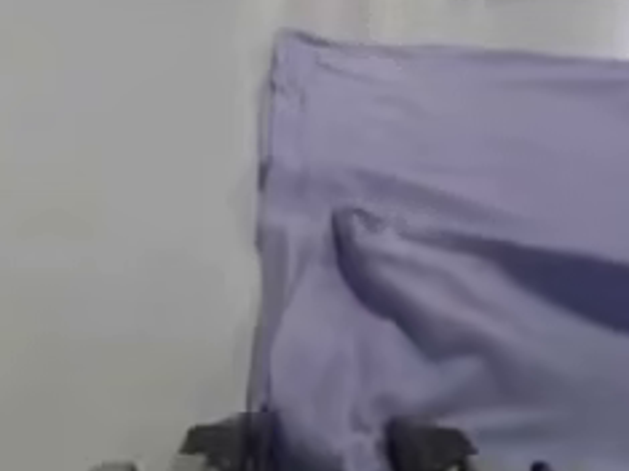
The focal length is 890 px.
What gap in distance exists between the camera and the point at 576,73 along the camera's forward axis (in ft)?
1.479

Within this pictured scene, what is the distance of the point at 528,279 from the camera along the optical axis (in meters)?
0.294

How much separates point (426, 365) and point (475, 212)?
84 millimetres

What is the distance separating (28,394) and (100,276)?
0.192 feet

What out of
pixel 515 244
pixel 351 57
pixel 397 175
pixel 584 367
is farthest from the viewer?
pixel 351 57

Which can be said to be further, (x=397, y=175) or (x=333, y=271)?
(x=397, y=175)

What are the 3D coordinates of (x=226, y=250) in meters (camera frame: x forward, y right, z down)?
(0.312, -0.032, 0.005)

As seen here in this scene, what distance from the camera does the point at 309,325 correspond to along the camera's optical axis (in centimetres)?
26.7

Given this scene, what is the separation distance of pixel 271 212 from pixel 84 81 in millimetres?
165

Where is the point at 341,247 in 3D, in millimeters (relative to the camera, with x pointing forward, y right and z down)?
(301, 9, 4)

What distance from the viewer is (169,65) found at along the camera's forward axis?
1.489 ft

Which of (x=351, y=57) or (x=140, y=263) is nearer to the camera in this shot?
(x=140, y=263)

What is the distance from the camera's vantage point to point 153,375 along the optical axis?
25.5cm

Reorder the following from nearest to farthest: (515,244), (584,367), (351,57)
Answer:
1. (584,367)
2. (515,244)
3. (351,57)

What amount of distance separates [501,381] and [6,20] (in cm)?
37.1

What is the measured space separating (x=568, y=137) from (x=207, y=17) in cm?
23.1

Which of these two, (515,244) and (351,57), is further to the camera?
(351,57)

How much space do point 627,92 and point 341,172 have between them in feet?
0.568

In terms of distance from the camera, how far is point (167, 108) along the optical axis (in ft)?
1.344

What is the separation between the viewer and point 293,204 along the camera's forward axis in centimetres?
32.7

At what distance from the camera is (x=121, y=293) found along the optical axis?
0.288 meters

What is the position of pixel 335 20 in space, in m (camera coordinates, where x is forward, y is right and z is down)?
(0.523, 0.012, -0.127)

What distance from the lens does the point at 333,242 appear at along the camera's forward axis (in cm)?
30.7
